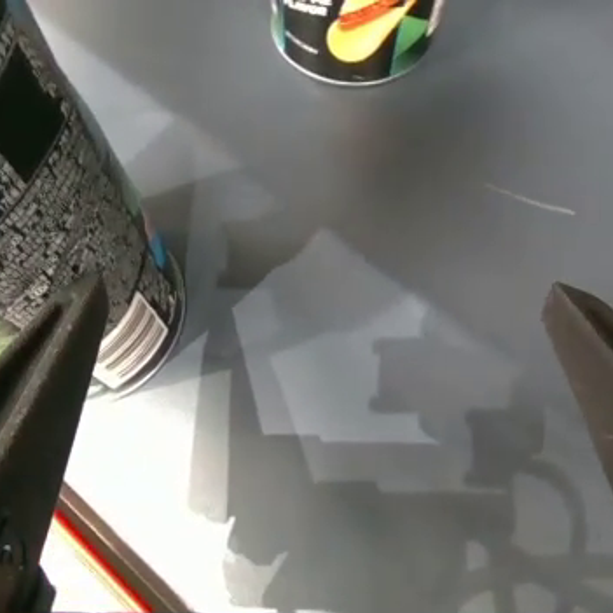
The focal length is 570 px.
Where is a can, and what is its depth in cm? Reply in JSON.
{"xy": [351, 42], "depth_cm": 21.6}
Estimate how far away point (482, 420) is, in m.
0.18
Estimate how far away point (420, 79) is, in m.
0.23
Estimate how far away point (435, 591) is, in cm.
17.4
